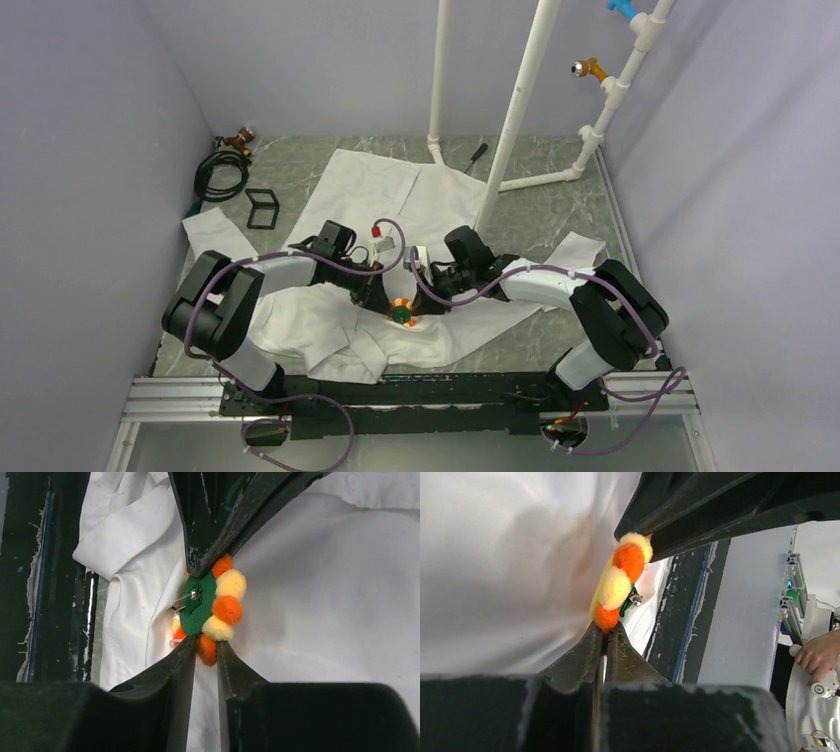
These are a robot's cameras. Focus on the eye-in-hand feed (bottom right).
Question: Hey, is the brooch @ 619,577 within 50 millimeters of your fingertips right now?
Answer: yes

